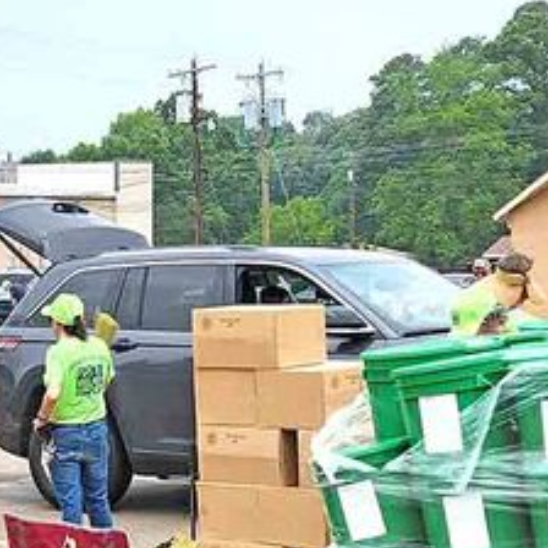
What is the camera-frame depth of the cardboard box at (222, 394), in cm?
719.9
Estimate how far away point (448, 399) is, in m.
4.809
